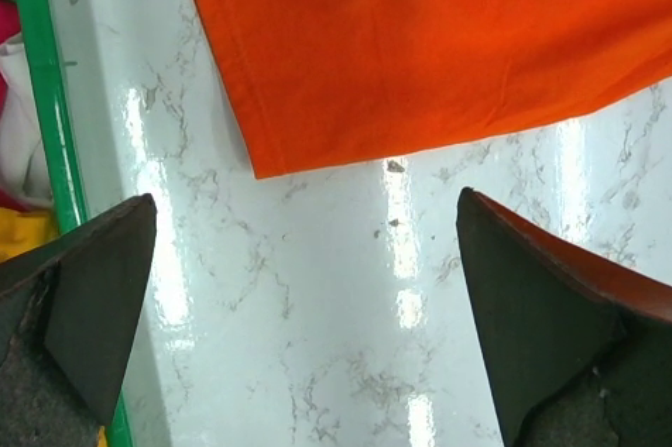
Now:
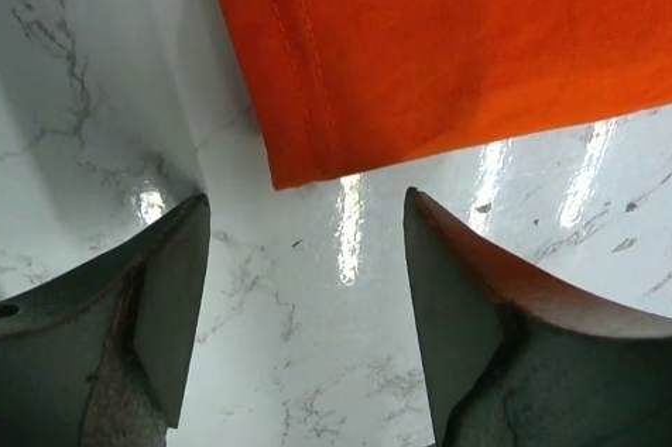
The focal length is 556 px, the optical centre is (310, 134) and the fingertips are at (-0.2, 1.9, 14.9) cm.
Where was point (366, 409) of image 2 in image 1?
[354, 414]
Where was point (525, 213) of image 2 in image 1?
[423, 230]
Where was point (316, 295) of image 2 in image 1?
[301, 279]
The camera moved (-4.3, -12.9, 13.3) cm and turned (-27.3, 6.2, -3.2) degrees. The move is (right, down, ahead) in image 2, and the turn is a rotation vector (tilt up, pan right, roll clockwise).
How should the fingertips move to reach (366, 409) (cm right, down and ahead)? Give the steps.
Match in image 1: (354, 414)
Lens distortion: small
With the camera's turn undone = (354, 414) rotated by (27.3, -6.2, 3.2) degrees = (284, 128)
Shift in y = 128 − 409 = -281 px
Pixels from centre = 128 − 134 = -6 px
Depth = (focal length × move down − pixels from centre × move ahead) ÷ shift = (556 × (-12.9) − (-6) × 13.3) ÷ (-281) = (-7172.4 − (-79.8)) ÷ (-281) = -7092.6 ÷ (-281) = 25.2 cm
Right of the camera = (x − centre x) × depth ÷ focal length = (366 − 310) × 25.2 ÷ 556 = 2.5 cm
Down from the camera = (y − centre y) × depth ÷ focal length = (409 − 134) × 25.2 ÷ 556 = 12.5 cm
From the fingertips = (right, down, depth) − fingertips = (2.5, 12.5, 25.2) − (-0.2, 1.9, 14.9) = (2.7, 10.6, 10.3) cm
Between the fingers? no
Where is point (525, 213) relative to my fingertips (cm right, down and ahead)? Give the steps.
Match in image 1: (423, 230)
Lens distortion: small
With the camera's turn undone = (423, 230) rotated by (27.3, -6.2, 3.2) degrees = (365, -36)
Shift in y = -36 − 213 = -249 px
Pixels from centre = -36 − 134 = -170 px
Depth = (focal length × move down − pixels from centre × move ahead) ÷ shift = (556 × (-12.9) − (-170) × 13.3) ÷ (-249) = (-7172.4 − (-2261)) ÷ (-249) = -4911.4 ÷ (-249) = 19.7 cm
Right of the camera = (x − centre x) × depth ÷ focal length = (525 − 310) × 19.7 ÷ 556 = 7.6 cm
Down from the camera = (y − centre y) × depth ÷ focal length = (213 − 134) × 19.7 ÷ 556 = 2.8 cm
From the fingertips = (right, down, depth) − fingertips = (7.6, 2.8, 19.7) − (-0.2, 1.9, 14.9) = (7.8, 0.9, 4.8) cm
Between the fingers? no
